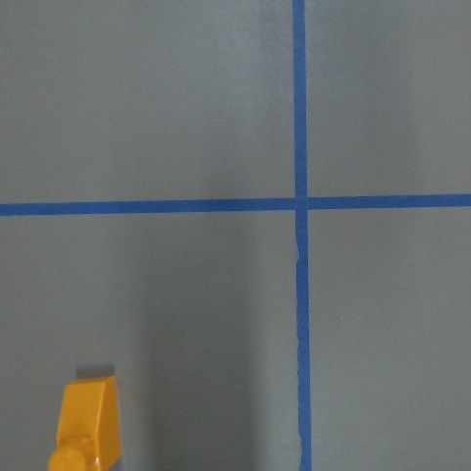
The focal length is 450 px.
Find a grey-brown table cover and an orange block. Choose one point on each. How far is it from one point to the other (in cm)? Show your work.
Grey-brown table cover: pixel (458, 344), depth ≈ 35.6 cm
Orange block: pixel (87, 424), depth ≈ 33.2 cm
Gap across the image ≈ 28.5 cm
Depth gap = 35.6 − 33.2 = 2.4 cm
Distance = √(gap across the image² + depth gap²) = √(28.5² + 2.4²) = 28.6 cm
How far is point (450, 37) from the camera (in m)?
0.368
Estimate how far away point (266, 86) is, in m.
0.372
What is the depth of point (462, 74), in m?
0.366
